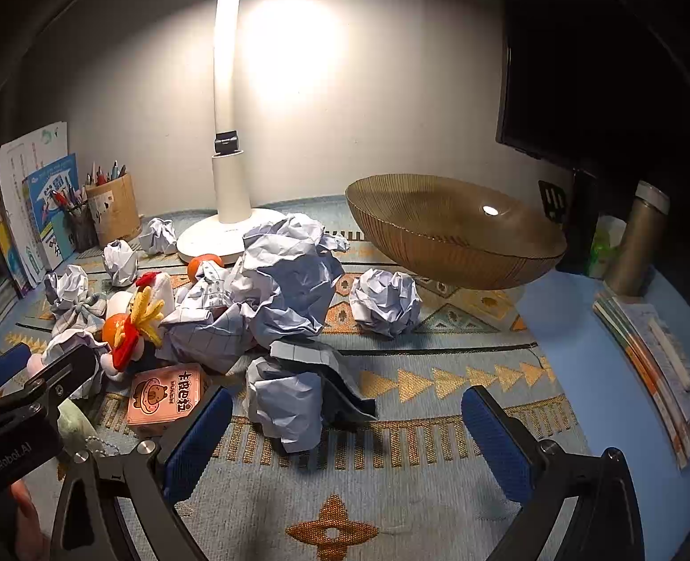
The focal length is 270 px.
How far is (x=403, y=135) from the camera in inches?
14.80

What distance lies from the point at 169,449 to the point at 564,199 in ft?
1.91

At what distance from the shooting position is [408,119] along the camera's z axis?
1.187 ft

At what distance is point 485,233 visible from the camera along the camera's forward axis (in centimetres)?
35.9

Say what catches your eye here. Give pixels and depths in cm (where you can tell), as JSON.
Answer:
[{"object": "big paper wad", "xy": [284, 283], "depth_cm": 13.7}, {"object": "crumpled paper", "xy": [288, 403], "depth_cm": 11.8}, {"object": "pink box", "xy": [166, 397], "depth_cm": 13.2}, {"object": "metal flask", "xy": [635, 243]}, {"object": "brown ribbed bowl", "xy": [453, 243]}]

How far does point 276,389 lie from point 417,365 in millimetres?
112

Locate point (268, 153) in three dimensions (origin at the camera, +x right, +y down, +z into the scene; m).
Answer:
(-0.119, -0.203, 0.388)

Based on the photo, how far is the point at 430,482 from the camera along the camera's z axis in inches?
4.53

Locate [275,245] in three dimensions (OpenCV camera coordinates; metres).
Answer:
(-0.038, -0.019, 0.144)

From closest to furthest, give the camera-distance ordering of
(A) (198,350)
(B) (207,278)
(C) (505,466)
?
1. (C) (505,466)
2. (A) (198,350)
3. (B) (207,278)

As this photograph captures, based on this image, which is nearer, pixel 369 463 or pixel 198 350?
pixel 369 463

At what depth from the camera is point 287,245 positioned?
0.14 metres

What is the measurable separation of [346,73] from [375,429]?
43.5 cm

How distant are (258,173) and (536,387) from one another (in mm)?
455

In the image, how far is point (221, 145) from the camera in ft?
1.02

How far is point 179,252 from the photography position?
303mm

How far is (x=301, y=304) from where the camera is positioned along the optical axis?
0.459ft

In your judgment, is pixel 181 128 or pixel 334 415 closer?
pixel 334 415
